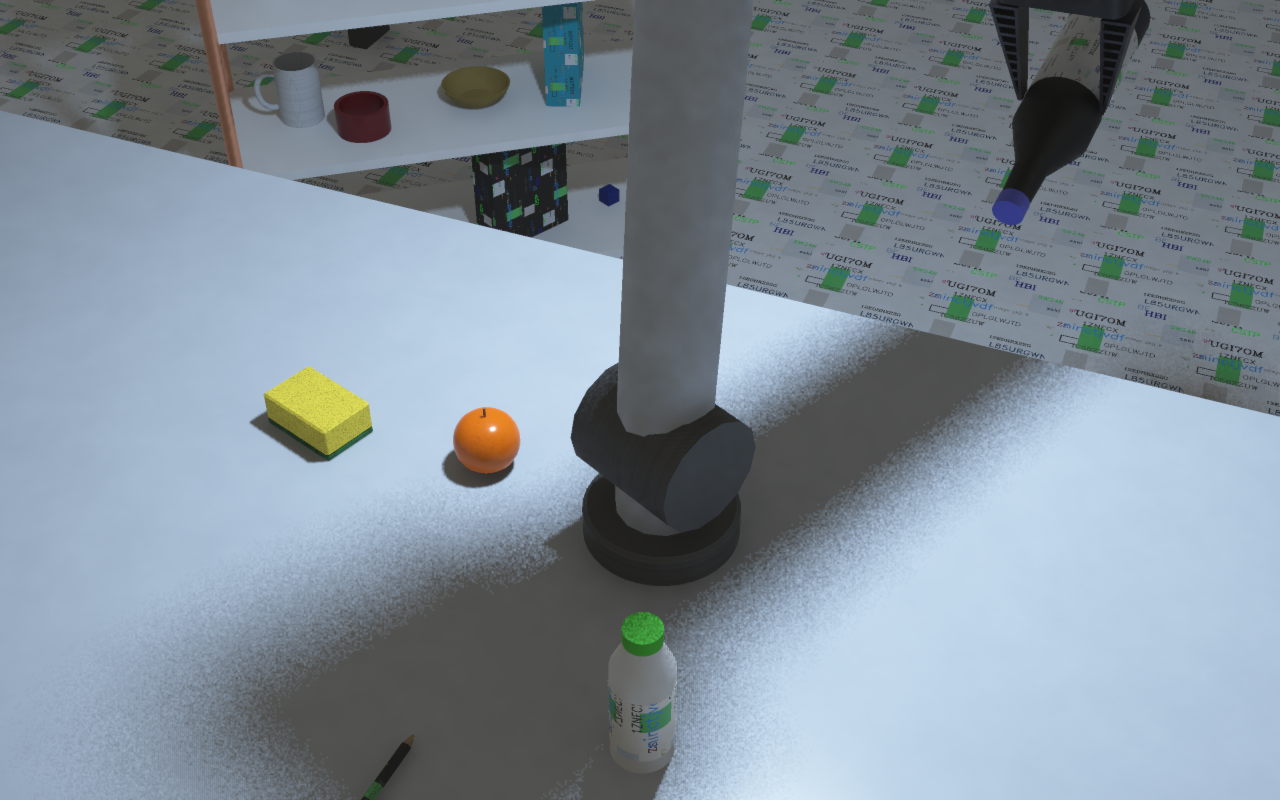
Camera distance of the sponge near <318, 413>? I need it in m.
about 1.4 m
camera-to-pixel <506, 458> minus camera-to-pixel <450, 747>? I need it in m.
about 0.2 m
From where this photo was taken, how far away is the bottle near <1059, 111>? I need it in m.
about 1.4 m
